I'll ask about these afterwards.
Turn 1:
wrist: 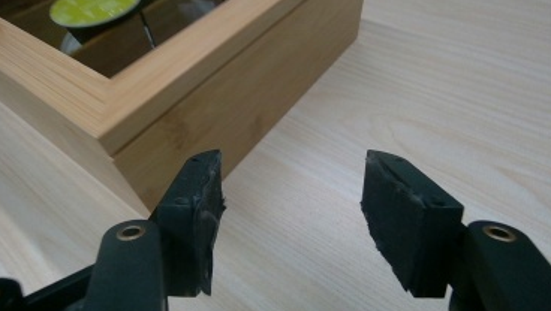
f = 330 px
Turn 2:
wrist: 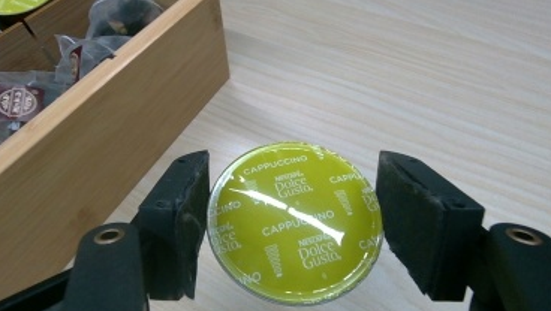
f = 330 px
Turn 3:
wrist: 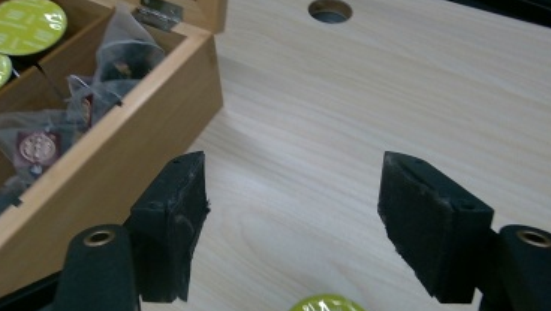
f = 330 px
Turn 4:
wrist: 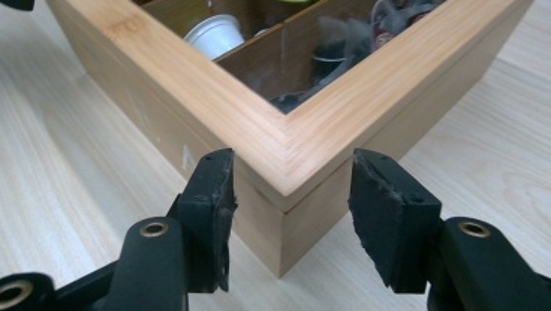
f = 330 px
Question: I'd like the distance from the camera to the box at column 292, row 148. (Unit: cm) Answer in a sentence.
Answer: The depth of the box at column 292, row 148 is 10.9 cm.

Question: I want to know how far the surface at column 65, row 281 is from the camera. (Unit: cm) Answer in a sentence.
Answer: The surface at column 65, row 281 sits 16.5 cm from the camera.

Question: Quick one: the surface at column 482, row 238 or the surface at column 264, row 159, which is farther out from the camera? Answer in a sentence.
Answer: Of the pair the surface at column 264, row 159 and the surface at column 482, row 238, the one farther out is the surface at column 264, row 159.

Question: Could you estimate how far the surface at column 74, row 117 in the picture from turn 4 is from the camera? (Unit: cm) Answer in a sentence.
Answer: Seen from the camera, the surface at column 74, row 117 in the picture from turn 4 lies at a depth of 23.3 cm.

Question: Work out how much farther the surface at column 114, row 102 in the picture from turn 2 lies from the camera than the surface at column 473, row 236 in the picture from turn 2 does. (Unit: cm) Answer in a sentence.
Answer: The depth offset of the surface at column 114, row 102 in the picture from turn 2 relative to the surface at column 473, row 236 in the picture from turn 2 is 9.2 cm.

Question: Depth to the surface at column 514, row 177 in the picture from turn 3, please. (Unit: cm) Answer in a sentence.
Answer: The scene depth at the surface at column 514, row 177 in the picture from turn 3 is 25.1 cm.

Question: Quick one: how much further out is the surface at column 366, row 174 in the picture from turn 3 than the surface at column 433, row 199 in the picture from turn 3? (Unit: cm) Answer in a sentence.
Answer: With the surface at column 433, row 199 in the picture from turn 3 set to zero depth, the surface at column 366, row 174 in the picture from turn 3 sits at 17.4 cm.

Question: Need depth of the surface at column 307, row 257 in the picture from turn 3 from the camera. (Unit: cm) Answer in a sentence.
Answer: Seen from the camera, the surface at column 307, row 257 in the picture from turn 3 lies at a depth of 21.1 cm.

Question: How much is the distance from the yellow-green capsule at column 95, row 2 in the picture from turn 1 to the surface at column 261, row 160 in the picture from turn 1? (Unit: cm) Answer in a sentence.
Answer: The distance of the yellow-green capsule at column 95, row 2 in the picture from turn 1 from the surface at column 261, row 160 in the picture from turn 1 is about 13.9 cm.

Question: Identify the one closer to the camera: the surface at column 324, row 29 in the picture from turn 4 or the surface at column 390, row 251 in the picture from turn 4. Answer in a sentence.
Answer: From the camera's viewpoint, the closer of the surface at column 324, row 29 in the picture from turn 4 and the surface at column 390, row 251 in the picture from turn 4 is the surface at column 390, row 251 in the picture from turn 4.

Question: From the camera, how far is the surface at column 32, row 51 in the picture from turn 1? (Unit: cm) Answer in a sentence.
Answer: The surface at column 32, row 51 in the picture from turn 1 has a depth from the camera of 15.0 cm.

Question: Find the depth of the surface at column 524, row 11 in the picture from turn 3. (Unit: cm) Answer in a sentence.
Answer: The surface at column 524, row 11 in the picture from turn 3 is at a depth of 80.4 cm.

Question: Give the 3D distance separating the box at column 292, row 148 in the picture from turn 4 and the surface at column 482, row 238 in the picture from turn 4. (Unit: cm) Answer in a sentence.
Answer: Measured in 3D, the distance from the box at column 292, row 148 in the picture from turn 4 to the surface at column 482, row 238 in the picture from turn 4 is 5.9 cm.

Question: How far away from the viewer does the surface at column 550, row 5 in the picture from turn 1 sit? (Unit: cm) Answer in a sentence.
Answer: The estimated depth of the surface at column 550, row 5 in the picture from turn 1 from the camera is 30.8 cm.

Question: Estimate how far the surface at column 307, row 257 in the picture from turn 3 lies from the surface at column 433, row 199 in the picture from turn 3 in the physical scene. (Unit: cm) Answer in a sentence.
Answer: The 3D distance between the surface at column 433, row 199 in the picture from turn 3 and the surface at column 307, row 257 in the picture from turn 3 comes to 14.9 cm.

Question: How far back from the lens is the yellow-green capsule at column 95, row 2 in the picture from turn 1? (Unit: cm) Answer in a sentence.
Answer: The range from the camera to the yellow-green capsule at column 95, row 2 in the picture from turn 1 is 18.8 cm.

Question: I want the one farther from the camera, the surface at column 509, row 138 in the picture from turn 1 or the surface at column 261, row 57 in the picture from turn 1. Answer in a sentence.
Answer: Of the pair the surface at column 509, row 138 in the picture from turn 1 and the surface at column 261, row 57 in the picture from turn 1, the one farther out is the surface at column 509, row 138 in the picture from turn 1.

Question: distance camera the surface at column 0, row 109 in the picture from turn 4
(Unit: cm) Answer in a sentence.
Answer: From where the picture was taken, the surface at column 0, row 109 in the picture from turn 4 is about 23.8 cm away.

